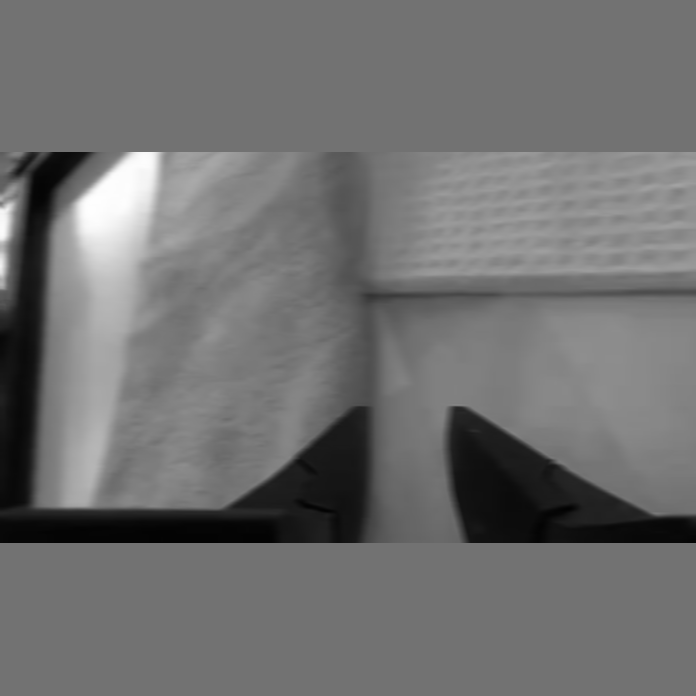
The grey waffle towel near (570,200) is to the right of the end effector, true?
yep
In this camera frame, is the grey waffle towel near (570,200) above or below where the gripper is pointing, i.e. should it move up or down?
up
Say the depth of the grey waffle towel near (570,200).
about 0.140 meters
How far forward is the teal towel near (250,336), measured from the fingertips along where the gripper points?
about 0.086 meters
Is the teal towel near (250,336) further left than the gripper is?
yep
